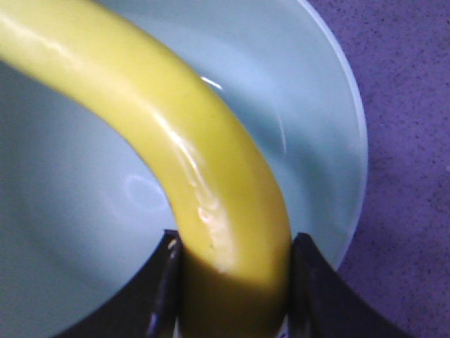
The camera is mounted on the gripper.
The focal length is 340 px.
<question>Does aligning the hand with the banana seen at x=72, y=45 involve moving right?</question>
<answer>no</answer>
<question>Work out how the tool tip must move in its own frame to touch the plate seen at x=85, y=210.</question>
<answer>8.5 centimetres left, 3.0 centimetres down, 8.8 centimetres forward</answer>
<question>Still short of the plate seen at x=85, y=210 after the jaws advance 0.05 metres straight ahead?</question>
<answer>yes</answer>
